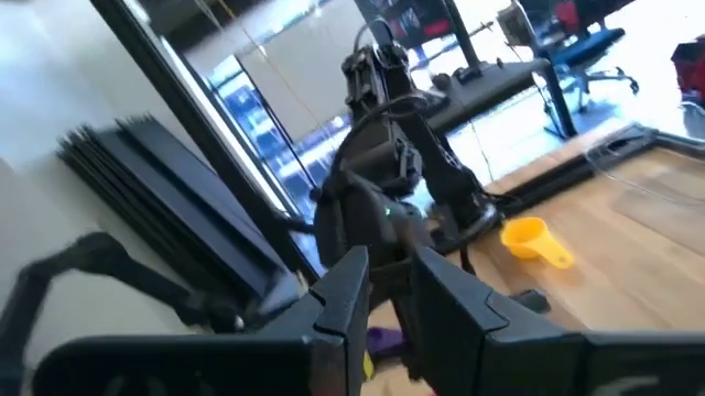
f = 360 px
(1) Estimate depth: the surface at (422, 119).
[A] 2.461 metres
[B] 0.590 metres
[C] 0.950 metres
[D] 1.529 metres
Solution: B
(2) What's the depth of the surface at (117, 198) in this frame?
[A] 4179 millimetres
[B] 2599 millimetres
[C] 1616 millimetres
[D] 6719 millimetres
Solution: B
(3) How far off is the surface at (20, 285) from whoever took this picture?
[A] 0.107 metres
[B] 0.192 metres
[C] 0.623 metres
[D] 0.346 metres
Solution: C
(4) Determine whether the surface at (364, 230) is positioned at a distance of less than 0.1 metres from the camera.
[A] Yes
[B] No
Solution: B
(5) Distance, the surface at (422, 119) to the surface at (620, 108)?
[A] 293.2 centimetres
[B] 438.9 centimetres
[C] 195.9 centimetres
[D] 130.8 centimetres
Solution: A
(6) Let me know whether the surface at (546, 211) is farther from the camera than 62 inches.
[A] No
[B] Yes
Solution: A
